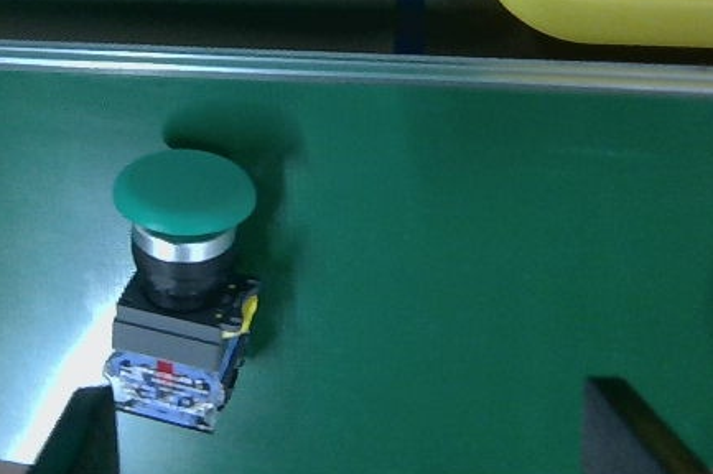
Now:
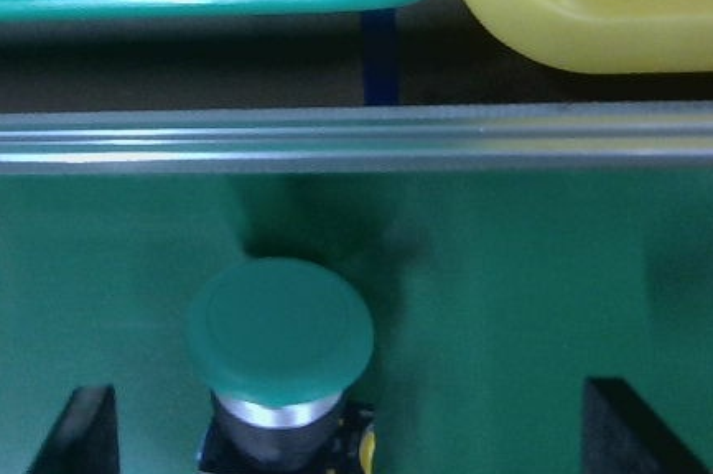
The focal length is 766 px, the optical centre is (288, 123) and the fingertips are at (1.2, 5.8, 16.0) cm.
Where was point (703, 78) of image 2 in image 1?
[677, 53]
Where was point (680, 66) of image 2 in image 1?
[657, 40]
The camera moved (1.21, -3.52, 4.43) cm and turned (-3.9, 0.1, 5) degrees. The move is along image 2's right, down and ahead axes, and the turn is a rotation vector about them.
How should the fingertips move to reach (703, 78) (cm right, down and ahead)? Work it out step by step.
Match in image 1: (677, 53)
Lens distortion: small
Without the rotation = (677, 53) rotated by (3.9, -0.1, -5) degrees = (669, -34)
Disparity in y = -34 - 78 = -112 px
Pixels from centre = -34 - 123 = -157 px
Depth = (focal length * move down - pixels from centre * move ahead) / disparity = (766 * (-3.52) - (-157) * 4.43) / (-112) = (-2696.32 - (-695.51)) / (-112) = -2000.81 / (-112) = 17.9 cm
Right of the camera = (x - centre x) * depth / focal length = (703 - 288) * 17.9 / 766 = 9.7 cm
Down from the camera = (y - centre y) * depth / focal length = (78 - 123) * 17.9 / 766 = -1.1 cm
From the fingertips = (right, down, depth) - fingertips = (9.7, -1.1, 17.9) - (1.2, 5.8, 16.0) = (8.5, -6.9, 1.9) cm
If I closed now, would that point be between the fingertips? no
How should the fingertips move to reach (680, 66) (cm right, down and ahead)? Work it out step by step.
Match in image 1: (657, 40)
Lens distortion: small
Without the rotation = (657, 40) rotated by (3.9, -0.1, -5) degrees = (648, -45)
Disparity in y = -45 - 66 = -111 px
Pixels from centre = -45 - 123 = -168 px
Depth = (focal length * move down - pixels from centre * move ahead) / disparity = (766 * (-3.52) - (-168) * 4.43) / (-111) = (-2696.32 - (-744.24)) / (-111) = -1952.08 / (-111) = 17.6 cm
Right of the camera = (x - centre x) * depth / focal length = (680 - 288) * 17.6 / 766 = 9.0 cm
Down from the camera = (y - centre y) * depth / focal length = (66 - 123) * 17.6 / 766 = -1.3 cm
From the fingertips = (right, down, depth) - fingertips = (9.0, -1.3, 17.6) - (1.2, 5.8, 16.0) = (7.8, -7.1, 1.6) cm
If I closed now, would that point be between the fingertips? no
